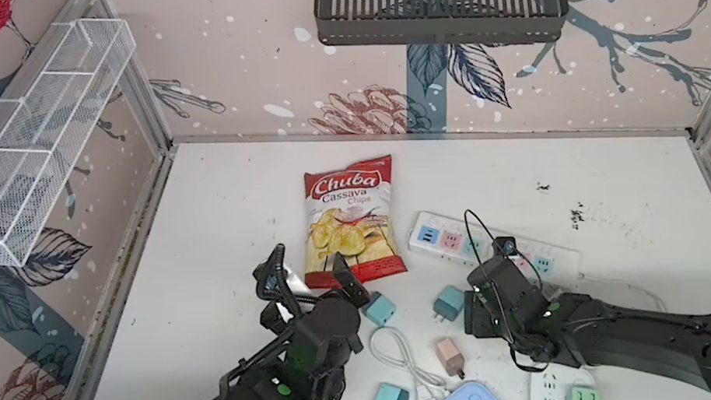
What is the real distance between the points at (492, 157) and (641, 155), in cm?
32.2
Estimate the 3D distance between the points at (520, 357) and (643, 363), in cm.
37.5
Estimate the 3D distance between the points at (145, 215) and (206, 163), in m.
0.16
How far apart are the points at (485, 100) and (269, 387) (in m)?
0.79
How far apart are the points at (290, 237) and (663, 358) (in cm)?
70.8
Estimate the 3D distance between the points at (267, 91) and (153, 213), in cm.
33.7
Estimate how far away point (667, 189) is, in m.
1.15
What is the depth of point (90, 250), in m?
1.01
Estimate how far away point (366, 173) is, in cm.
110.9
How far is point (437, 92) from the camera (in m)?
1.21
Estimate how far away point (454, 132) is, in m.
1.27
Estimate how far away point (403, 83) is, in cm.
117.3
